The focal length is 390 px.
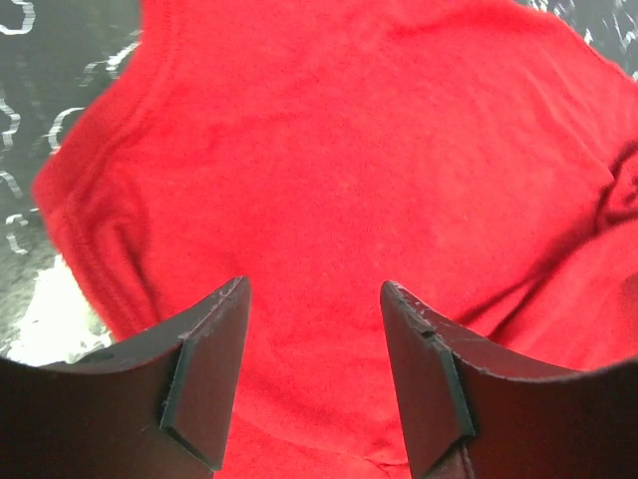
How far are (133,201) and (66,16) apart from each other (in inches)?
4.68

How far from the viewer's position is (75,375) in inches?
1.76

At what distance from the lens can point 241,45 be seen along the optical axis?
0.272m

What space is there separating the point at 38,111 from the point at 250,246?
0.148 metres

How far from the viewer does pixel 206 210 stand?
254mm

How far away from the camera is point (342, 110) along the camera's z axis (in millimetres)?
297

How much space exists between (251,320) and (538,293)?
255 mm

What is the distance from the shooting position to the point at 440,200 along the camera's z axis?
32.4cm

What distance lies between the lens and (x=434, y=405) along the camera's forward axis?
3.43 inches

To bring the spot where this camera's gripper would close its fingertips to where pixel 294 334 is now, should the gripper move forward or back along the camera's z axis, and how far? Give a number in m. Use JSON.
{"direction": "forward", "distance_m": 0.121}

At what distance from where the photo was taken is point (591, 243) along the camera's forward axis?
0.378 m

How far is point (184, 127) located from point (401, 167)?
16.6 centimetres

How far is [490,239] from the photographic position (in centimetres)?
34.0

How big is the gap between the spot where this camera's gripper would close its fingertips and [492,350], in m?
0.076

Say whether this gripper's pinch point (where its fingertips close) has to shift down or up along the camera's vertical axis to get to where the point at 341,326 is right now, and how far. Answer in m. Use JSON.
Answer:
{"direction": "down", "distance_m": 0.041}

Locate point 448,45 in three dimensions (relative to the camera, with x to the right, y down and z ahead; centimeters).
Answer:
(11.3, -17.5, 34.1)

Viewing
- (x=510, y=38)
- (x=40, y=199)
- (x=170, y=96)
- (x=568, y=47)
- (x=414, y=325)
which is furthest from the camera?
(x=568, y=47)

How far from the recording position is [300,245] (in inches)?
10.90

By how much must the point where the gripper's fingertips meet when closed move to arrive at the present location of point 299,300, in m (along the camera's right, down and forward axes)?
(-0.013, 0.021, 0.124)

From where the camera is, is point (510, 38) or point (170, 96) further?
point (510, 38)

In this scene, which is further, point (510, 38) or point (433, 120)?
point (510, 38)

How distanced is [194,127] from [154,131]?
0.025 meters

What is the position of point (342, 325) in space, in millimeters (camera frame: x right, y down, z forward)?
(16, 60, 283)

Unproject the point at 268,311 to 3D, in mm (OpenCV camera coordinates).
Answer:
(-35, 47, 265)

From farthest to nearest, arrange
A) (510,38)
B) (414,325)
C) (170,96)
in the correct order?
1. (510,38)
2. (170,96)
3. (414,325)

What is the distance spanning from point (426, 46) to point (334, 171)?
146 mm
